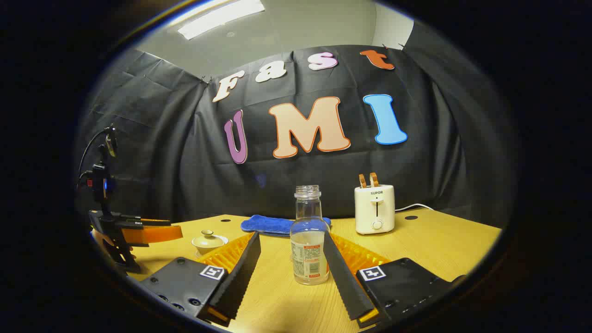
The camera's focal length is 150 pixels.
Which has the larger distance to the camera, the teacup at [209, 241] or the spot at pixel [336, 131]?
Probably the spot at pixel [336, 131].
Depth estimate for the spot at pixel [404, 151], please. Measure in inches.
20.7 inches.
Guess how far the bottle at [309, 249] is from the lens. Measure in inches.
I'd say 6.7 inches.
